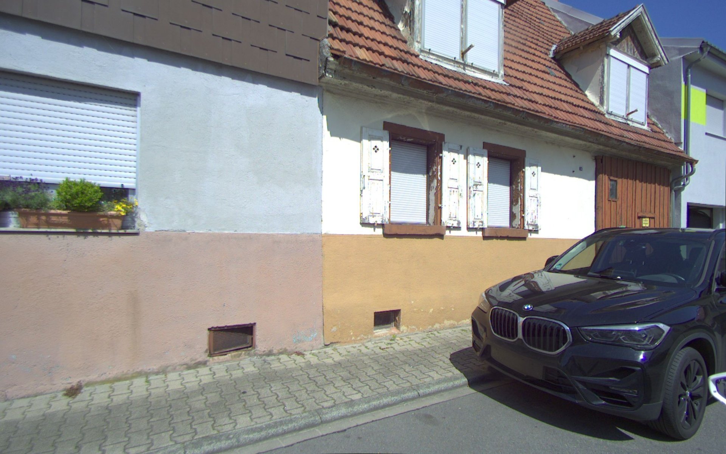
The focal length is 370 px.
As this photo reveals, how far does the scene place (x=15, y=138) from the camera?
324cm

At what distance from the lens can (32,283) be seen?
126 inches

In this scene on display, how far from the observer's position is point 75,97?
3.46 metres

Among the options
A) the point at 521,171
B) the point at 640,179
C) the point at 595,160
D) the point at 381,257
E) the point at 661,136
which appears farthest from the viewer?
the point at 661,136

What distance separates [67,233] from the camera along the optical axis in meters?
3.36

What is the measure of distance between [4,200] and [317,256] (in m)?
2.88

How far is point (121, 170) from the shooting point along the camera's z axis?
12.0 feet

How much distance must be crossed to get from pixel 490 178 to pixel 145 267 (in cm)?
538

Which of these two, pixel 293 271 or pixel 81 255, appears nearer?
pixel 81 255

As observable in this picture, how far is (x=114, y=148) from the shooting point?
3596mm

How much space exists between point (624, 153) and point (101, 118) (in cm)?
958

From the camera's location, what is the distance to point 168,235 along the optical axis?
149 inches

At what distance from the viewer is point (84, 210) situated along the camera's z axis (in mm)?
3382

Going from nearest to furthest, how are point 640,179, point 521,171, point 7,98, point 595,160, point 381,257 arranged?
1. point 7,98
2. point 381,257
3. point 521,171
4. point 595,160
5. point 640,179

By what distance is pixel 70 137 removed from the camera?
11.4ft

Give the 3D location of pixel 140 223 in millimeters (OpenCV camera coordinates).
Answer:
(-2212, -60, 3653)

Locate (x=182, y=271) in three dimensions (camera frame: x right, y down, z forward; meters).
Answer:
(-1.87, 0.41, 3.81)

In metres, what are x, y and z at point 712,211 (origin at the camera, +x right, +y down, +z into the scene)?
(10.41, -0.54, 11.17)

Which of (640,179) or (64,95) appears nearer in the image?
(64,95)

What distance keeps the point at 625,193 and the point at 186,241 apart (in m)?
8.98

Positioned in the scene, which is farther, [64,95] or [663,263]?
[663,263]

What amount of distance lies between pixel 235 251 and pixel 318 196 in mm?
1186

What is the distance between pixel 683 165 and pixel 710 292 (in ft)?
27.9
